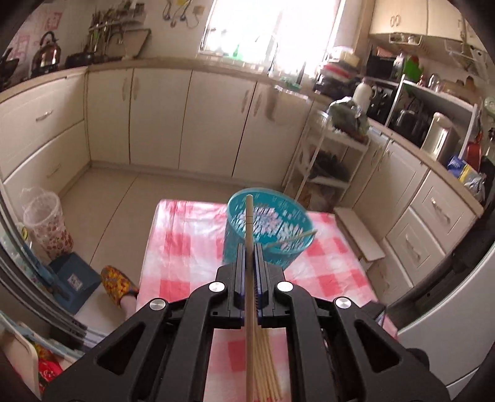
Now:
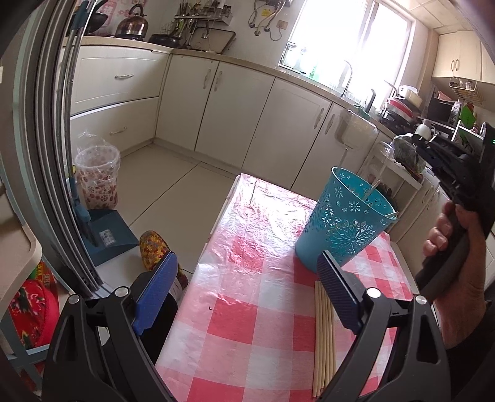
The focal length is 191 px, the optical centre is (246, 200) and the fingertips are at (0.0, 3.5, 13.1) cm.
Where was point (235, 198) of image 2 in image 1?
[155, 236]
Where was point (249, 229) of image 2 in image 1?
[172, 269]
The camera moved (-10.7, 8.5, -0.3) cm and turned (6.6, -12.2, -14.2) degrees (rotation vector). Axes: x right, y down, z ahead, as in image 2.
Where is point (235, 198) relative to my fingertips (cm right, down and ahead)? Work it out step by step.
Match in image 1: (155, 236)
Lens distortion: too large to triangulate
Depth by eye ≈ 39.0 cm
Right of the camera ≈ -2.2 cm
Down from the camera ≈ -0.6 cm
Offset = (right, down, depth) − fingertips = (-2.2, -0.6, 39.0) − (0.0, 3.5, 13.1) = (-2.2, -4.1, 25.9) cm
Would the fingertips close on that exact spot? no
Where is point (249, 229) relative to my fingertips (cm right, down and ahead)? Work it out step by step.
Match in image 1: (172, 269)
Lens distortion: too large to triangulate
Depth by eye ≈ 33.9 cm
Right of the camera = (x − centre x) × depth ÷ focal length = (249 − 246) × 33.9 ÷ 191 = 0.5 cm
Down from the camera = (y − centre y) × depth ÷ focal length = (229 − 200) × 33.9 ÷ 191 = 5.1 cm
Offset = (right, down, depth) − fingertips = (0.5, 5.1, 33.9) − (0.0, 3.5, 13.1) = (0.5, 1.6, 20.8) cm
Would the fingertips close on that exact spot? no
